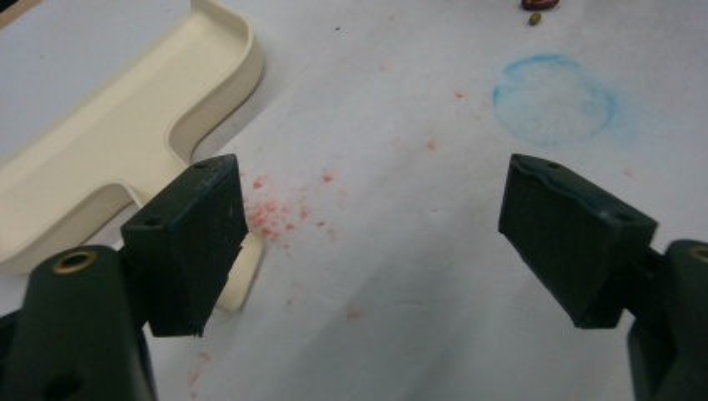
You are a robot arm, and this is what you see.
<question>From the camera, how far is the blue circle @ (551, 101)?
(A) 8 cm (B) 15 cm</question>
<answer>(B)</answer>
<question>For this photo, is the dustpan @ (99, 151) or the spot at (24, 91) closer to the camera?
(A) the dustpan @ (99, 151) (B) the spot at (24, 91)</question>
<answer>(A)</answer>
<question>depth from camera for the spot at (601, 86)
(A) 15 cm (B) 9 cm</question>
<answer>(A)</answer>
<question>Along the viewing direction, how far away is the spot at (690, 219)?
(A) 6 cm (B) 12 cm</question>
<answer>(B)</answer>
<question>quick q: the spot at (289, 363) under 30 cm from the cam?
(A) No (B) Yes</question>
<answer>(B)</answer>
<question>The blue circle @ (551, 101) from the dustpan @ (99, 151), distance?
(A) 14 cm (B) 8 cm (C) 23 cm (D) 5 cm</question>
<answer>(C)</answer>
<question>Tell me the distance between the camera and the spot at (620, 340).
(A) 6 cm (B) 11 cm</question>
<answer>(B)</answer>
